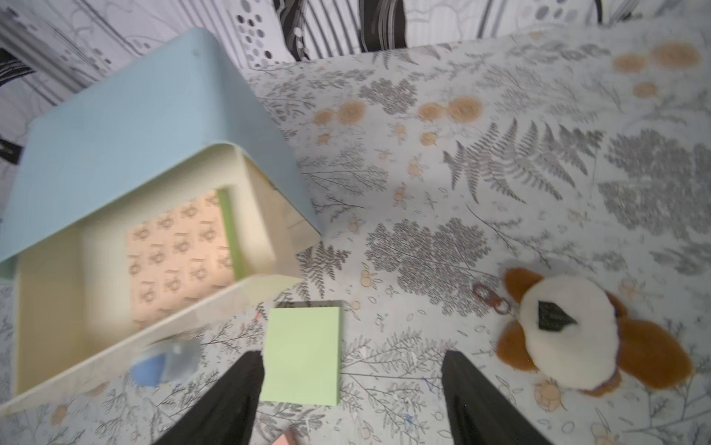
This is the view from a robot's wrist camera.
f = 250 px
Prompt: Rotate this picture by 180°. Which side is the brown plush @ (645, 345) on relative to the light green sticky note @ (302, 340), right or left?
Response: left

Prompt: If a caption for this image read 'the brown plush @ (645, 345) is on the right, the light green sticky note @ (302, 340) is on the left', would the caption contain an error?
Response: no

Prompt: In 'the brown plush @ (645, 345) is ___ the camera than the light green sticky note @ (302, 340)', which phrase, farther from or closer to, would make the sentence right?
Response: closer to

